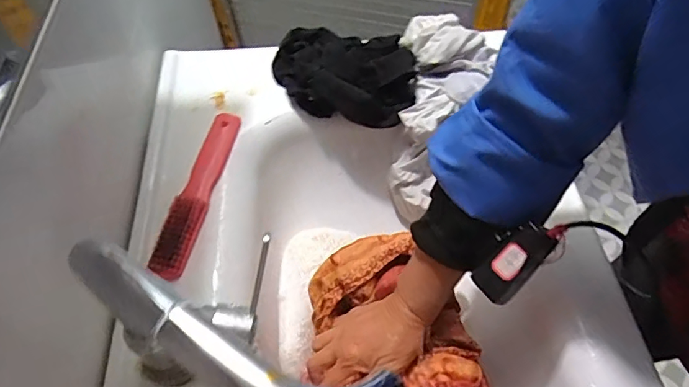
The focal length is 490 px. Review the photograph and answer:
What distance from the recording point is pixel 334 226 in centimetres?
62.8

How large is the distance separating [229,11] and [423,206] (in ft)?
2.280

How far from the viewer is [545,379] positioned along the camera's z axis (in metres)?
0.465

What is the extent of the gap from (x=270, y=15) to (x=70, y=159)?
1.903 feet

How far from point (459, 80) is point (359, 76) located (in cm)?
11.8

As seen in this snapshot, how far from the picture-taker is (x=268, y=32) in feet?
3.465

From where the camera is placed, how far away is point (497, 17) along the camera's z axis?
2.803ft

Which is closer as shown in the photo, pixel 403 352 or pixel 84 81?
pixel 403 352

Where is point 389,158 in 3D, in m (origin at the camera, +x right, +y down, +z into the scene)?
(0.057, -0.044, 0.624)

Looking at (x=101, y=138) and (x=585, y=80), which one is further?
(x=101, y=138)

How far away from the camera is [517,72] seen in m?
0.338

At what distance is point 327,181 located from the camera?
62.4cm

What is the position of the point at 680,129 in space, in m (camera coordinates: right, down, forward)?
(0.184, -0.035, 0.270)

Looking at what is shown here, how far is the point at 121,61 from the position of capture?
25.45 inches

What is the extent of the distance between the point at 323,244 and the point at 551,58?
1.237 ft

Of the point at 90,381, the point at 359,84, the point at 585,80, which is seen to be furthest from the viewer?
the point at 359,84

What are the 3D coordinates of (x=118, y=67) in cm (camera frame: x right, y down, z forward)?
(-28.9, -16.1, 63.3)

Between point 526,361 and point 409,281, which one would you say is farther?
point 526,361

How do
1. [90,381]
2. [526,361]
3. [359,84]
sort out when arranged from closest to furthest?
[90,381], [526,361], [359,84]

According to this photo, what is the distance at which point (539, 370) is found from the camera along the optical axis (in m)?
0.474

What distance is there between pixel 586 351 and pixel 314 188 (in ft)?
1.134

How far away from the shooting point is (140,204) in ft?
1.716

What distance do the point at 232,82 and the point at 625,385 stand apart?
530 mm
